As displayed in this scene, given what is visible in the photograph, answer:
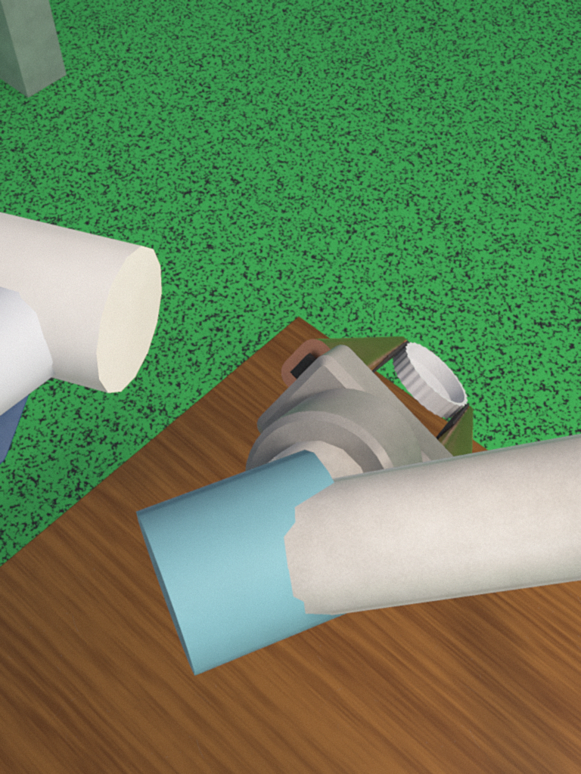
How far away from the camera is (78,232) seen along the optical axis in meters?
0.47

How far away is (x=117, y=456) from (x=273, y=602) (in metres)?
1.72

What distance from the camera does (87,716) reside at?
0.79 meters

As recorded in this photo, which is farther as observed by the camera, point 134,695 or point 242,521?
point 134,695

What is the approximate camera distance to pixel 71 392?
2.10 m

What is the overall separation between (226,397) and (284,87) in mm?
1901

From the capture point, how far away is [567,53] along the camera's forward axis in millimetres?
2750

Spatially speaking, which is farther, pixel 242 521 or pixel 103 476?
pixel 103 476

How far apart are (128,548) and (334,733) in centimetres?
24.1

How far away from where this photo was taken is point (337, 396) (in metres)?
0.43

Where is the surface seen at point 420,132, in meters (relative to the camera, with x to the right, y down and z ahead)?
(0.337, -0.661, 2.566)

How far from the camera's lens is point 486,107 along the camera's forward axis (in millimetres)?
2620

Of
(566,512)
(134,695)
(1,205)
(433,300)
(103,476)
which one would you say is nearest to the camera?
(566,512)

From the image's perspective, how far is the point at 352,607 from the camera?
0.33 metres

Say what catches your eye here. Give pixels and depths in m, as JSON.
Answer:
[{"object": "cap", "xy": [433, 376], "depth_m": 0.614}]

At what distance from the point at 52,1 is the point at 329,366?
2827mm

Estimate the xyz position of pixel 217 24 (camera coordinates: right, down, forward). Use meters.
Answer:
(-0.211, -1.047, 2.852)

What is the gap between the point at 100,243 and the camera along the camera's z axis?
46.0cm
